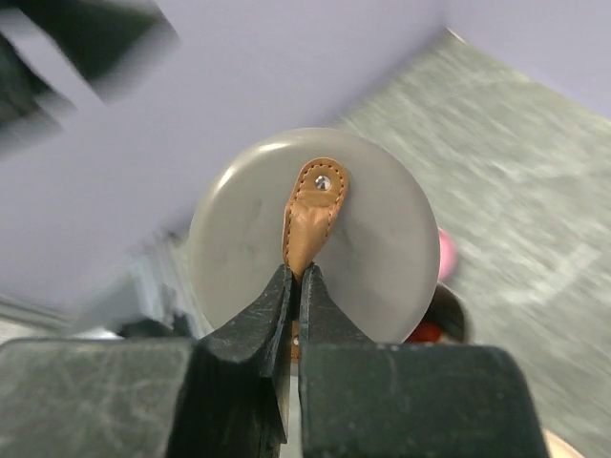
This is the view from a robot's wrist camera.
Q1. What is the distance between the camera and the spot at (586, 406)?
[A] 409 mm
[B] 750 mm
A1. [A]

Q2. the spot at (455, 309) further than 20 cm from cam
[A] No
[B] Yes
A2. [B]

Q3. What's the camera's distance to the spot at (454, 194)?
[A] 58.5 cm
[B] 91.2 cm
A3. [A]

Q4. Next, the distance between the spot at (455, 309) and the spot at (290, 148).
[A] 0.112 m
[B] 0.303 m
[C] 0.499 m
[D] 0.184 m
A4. [B]

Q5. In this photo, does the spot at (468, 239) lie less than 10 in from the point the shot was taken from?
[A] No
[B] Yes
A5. [A]

